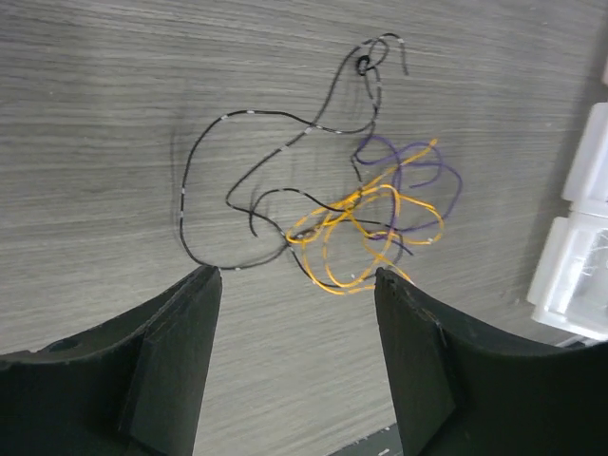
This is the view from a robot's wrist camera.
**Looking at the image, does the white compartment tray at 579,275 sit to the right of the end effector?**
yes

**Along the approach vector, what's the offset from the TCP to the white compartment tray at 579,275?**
0.119 m

